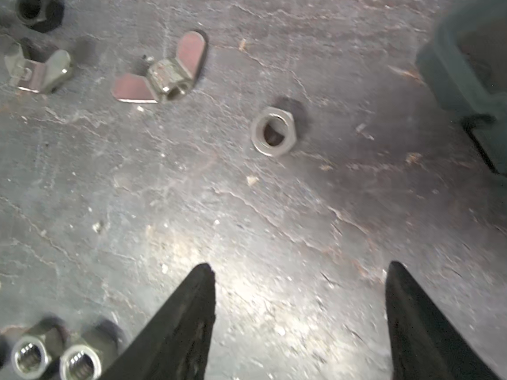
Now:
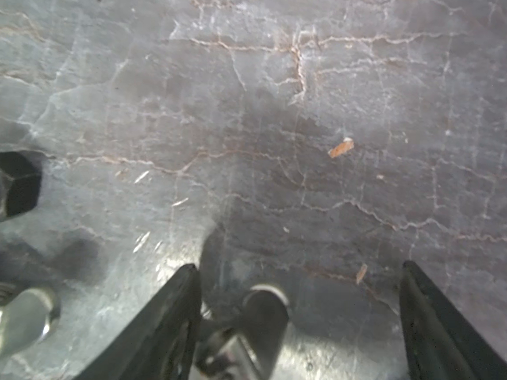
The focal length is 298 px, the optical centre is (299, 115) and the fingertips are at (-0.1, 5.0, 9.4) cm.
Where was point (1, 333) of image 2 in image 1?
[43, 76]
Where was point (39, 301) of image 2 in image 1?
[64, 54]
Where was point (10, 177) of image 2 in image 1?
out of view
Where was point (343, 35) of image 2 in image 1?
out of view
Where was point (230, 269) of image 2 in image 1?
[169, 49]
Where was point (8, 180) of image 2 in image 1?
out of view
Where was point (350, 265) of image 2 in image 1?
[236, 40]
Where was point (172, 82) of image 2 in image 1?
out of view
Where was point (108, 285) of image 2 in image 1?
[101, 65]
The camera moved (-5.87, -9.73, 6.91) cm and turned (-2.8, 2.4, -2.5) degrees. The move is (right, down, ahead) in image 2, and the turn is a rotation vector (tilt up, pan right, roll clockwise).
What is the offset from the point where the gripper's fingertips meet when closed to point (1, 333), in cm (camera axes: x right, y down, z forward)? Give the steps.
Same point in image 1: (43, 76)
Lens distortion: small
With the camera's turn undone = (43, 76) rotated by (2.8, -2.4, 2.5) degrees = (20, 47)
Disparity in y = 47 - 333 = -286 px
Pixels from centre = 47 - 115 = -68 px
Depth = (focal length * move down - pixels from centre * move ahead) / disparity = (298 * (-9.73) - (-68) * 6.91) / (-286) = (-2899.54 - (-469.88)) / (-286) = -2429.66 / (-286) = 8.5 cm
Right of the camera ~ -8.5 cm
Down from the camera ~ 5.9 cm
Offset = (right, down, depth) - fingertips = (-8.5, 5.9, 8.5) - (-0.1, 5.0, 9.4) = (-8.4, 0.9, -0.9) cm
If I closed now, would that point be between the fingertips? no
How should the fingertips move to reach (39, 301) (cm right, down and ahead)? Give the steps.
Same point in image 1: (64, 54)
Lens distortion: small
With the camera's turn undone = (64, 54) rotated by (2.8, -2.4, 2.5) degrees = (43, 25)
Disparity in y = 25 - 301 = -276 px
Pixels from centre = 25 - 115 = -90 px
Depth = (focal length * move down - pixels from centre * move ahead) / disparity = (298 * (-9.73) - (-90) * 6.91) / (-276) = (-2899.54 - (-621.9)) / (-276) = -2277.64 / (-276) = 8.3 cm
Right of the camera ~ -7.2 cm
Down from the camera ~ 4.8 cm
Offset = (right, down, depth) - fingertips = (-7.2, 4.8, 8.3) - (-0.1, 5.0, 9.4) = (-7.1, -0.2, -1.1) cm
If I closed now, would that point be between the fingertips? no
